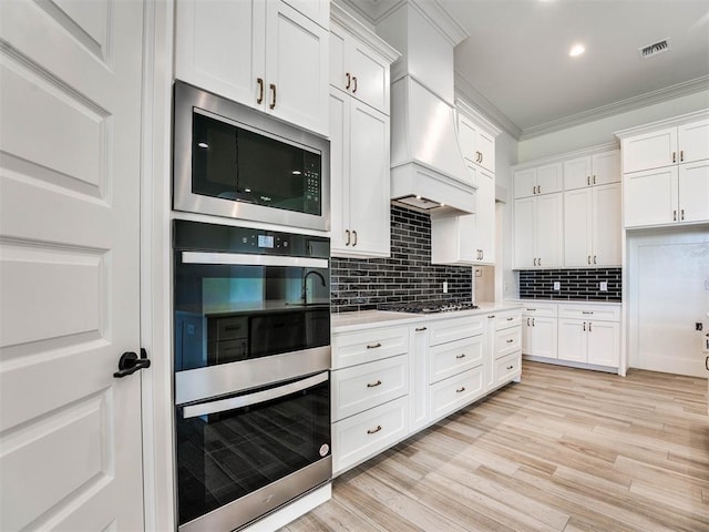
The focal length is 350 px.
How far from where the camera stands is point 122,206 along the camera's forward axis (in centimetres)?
100

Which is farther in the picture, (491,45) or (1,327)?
(491,45)

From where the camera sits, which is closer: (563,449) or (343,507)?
(343,507)

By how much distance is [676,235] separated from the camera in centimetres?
411

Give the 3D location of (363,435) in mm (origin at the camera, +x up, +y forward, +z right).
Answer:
(-979, 2004, 55)

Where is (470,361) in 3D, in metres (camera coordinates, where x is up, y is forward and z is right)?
(-0.81, 2.91, 0.98)

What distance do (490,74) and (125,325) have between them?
4.26m

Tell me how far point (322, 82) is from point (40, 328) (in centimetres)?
159

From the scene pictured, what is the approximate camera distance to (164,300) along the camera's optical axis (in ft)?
3.82

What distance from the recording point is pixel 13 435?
2.16 ft

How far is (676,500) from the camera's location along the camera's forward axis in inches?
70.7

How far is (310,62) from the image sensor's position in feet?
5.65

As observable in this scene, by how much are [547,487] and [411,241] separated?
209cm

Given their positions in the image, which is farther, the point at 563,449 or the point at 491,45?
the point at 491,45

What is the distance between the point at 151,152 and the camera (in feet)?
3.69

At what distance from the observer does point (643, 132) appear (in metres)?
3.93

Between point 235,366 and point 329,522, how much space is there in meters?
0.92

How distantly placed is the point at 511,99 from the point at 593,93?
93 cm

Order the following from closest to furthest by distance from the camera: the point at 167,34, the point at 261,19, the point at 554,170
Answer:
the point at 167,34 → the point at 261,19 → the point at 554,170

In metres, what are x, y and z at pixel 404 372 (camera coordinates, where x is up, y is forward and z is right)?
(-0.70, 2.26, 0.33)

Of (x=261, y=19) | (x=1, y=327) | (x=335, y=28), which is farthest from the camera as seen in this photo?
(x=335, y=28)

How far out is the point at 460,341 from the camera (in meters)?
2.78

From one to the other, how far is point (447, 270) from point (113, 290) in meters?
3.32
